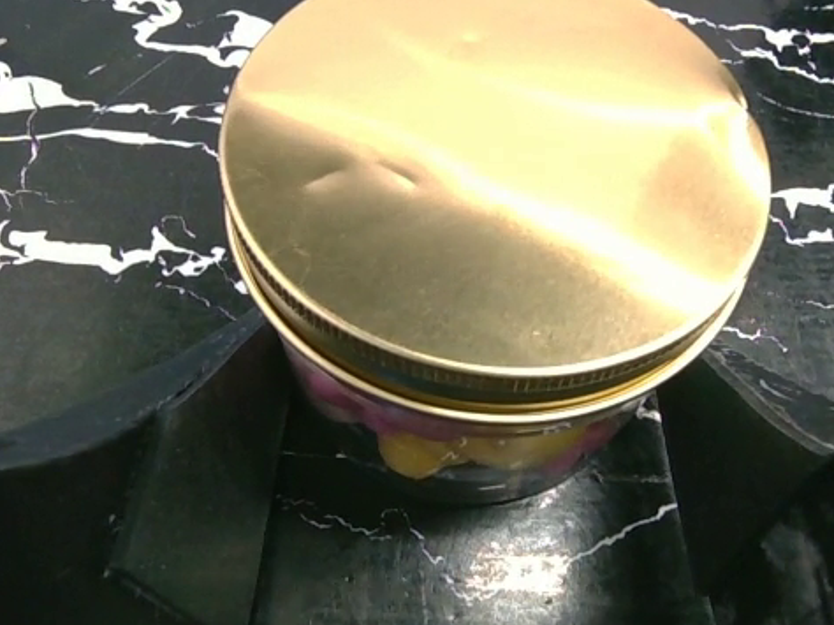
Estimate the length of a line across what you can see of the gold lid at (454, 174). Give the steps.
Actual size ~ 7.6 cm
Edges: (222, 174), (768, 174)
Apparent size = 768 - 222 = 546 px
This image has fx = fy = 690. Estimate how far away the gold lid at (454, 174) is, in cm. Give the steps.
Depth = focal length * actual size / apparent size = 690 * 7.6 / 546 = 9.6 cm
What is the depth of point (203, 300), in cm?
15.7
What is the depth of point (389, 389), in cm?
8.9
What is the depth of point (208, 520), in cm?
9.6
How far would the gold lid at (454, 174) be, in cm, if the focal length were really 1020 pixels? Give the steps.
Depth = focal length * actual size / apparent size = 1020 * 7.6 / 546 = 14.2 cm
